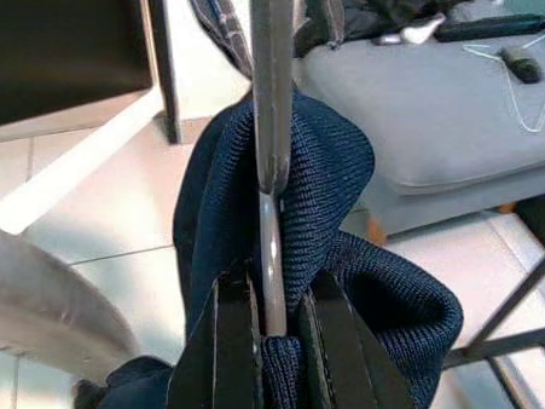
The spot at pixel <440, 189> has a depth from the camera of 885 millimeters.
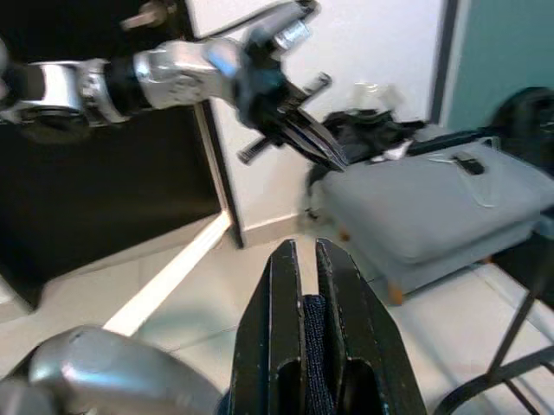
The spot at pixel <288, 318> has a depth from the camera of 71 millimeters.
